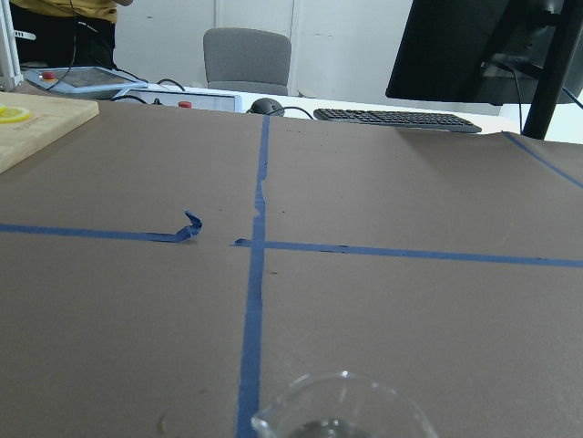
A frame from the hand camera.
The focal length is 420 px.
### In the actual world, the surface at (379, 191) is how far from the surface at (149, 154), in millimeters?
254mm

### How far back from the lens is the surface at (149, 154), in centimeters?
46.7cm

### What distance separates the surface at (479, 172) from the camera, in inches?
20.9in

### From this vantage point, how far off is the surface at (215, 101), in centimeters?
103.4cm

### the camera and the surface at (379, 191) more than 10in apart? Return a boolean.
true

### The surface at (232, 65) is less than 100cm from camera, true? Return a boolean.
false

